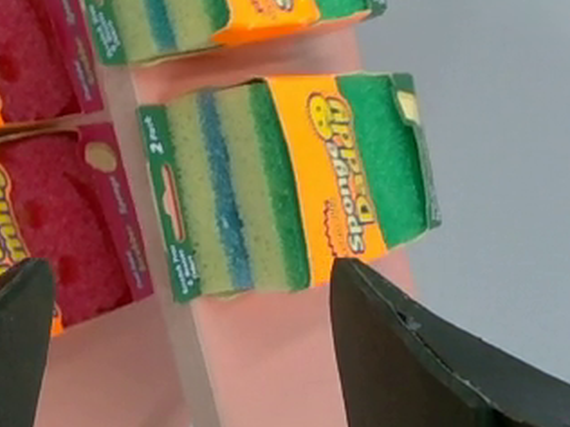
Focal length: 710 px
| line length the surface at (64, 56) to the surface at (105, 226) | 95 mm |
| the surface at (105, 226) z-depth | 383 mm |
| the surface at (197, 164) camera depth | 240 mm |
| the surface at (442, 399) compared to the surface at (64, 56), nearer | the surface at (442, 399) |
